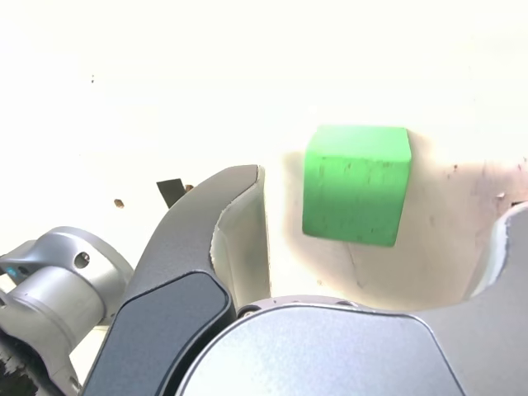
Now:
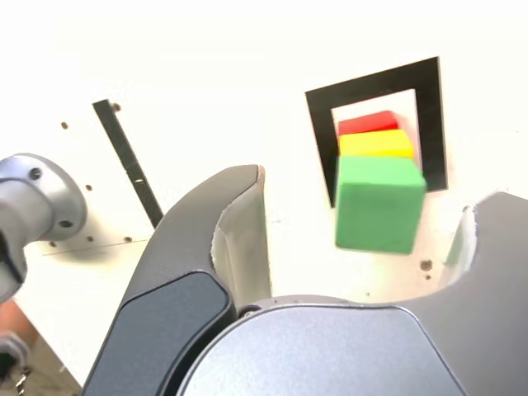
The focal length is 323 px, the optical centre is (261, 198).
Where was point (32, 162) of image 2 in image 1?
[79, 245]
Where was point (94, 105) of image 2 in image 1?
[159, 183]
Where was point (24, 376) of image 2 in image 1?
hidden
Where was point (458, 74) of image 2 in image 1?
out of view
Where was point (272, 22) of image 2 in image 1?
[481, 89]
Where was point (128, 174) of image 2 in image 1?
hidden
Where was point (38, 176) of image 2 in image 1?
[86, 263]
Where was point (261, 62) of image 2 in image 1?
[442, 150]
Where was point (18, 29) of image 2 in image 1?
[60, 80]
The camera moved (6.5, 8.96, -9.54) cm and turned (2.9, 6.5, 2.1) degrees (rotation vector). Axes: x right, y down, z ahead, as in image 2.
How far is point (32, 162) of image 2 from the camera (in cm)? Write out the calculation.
Match in image 1: (79, 245)
Lens distortion: small
With the camera's turn undone = (79, 245) rotated by (-2.9, -6.5, -2.1) degrees = (27, 274)
Shift in y = 274 − 162 = 112 px
Pixels from centre = 274 − 198 = 76 px
Depth = (focal length × move down − pixels from centre × move ahead) ÷ shift = (323 × 8.96 − 76 × (-9.54)) ÷ 112 = (2894.08 − (-725.04)) ÷ 112 = 3619.12 ÷ 112 = 32.3 cm
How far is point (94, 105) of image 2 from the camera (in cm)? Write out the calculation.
Match in image 1: (159, 183)
Lens distortion: small
With the camera's turn undone = (159, 183) rotated by (-2.9, -6.5, -2.1) degrees = (117, 204)
Shift in y = 204 − 105 = 99 px
Pixels from centre = 204 − 198 = 6 px
Depth = (focal length × move down − pixels from centre × move ahead) ÷ shift = (323 × 8.96 − 6 × (-9.54)) ÷ 99 = (2894.08 − (-57.24)) ÷ 99 = 2951.32 ÷ 99 = 29.8 cm
